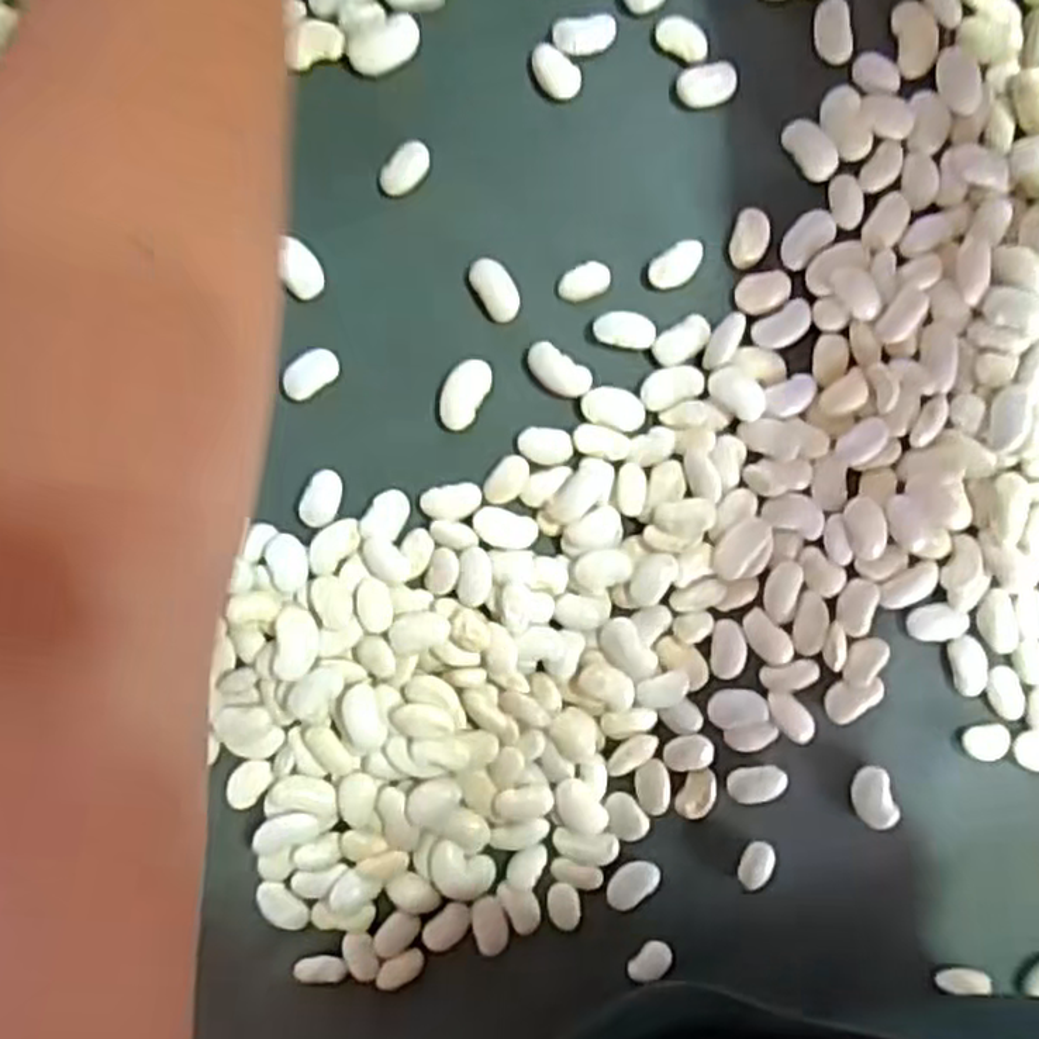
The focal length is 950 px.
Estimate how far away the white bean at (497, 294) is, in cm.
32.5
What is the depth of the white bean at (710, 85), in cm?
32.1
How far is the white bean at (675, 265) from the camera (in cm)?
32.7
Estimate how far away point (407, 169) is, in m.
0.318
